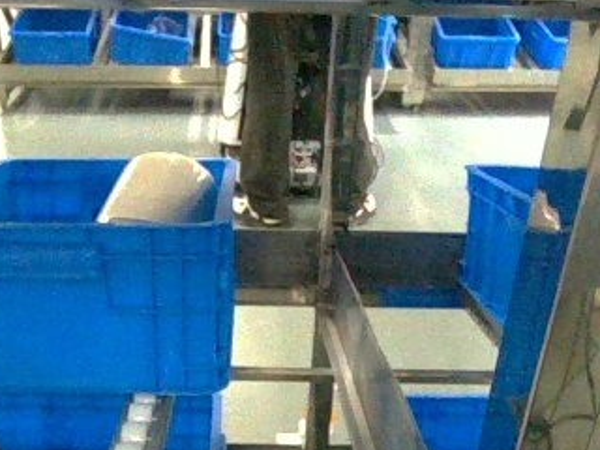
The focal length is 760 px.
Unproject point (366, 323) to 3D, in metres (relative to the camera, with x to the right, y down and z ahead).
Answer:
(0.069, 0.104, 0.798)

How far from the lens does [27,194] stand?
40.53 inches

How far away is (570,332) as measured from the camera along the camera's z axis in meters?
0.264

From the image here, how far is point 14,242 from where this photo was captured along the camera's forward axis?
24.69 inches

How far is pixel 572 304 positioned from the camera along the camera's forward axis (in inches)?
10.24

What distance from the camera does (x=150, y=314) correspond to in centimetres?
66.0

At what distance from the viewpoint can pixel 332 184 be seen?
1.057 metres

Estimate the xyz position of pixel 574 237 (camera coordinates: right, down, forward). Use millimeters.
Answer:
(89, 4, 250)

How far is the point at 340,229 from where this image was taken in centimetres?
108.9

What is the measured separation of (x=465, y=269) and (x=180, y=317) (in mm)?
526

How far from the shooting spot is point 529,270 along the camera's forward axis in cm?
28.0

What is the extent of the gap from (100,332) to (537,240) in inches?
18.71

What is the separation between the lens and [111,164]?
1059mm

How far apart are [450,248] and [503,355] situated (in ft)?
2.622

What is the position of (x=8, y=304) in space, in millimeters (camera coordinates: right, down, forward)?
(-256, 70, 647)
